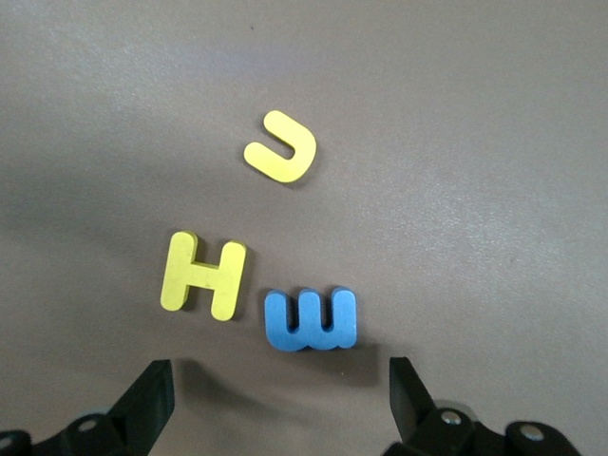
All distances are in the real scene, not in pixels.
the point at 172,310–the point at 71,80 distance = 4.0 inches
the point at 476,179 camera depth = 6.0 inches
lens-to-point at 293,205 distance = 6.0 inches
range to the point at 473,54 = 5.9 inches
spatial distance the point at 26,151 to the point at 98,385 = 4.0 inches
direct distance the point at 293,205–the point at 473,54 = 3.8 inches
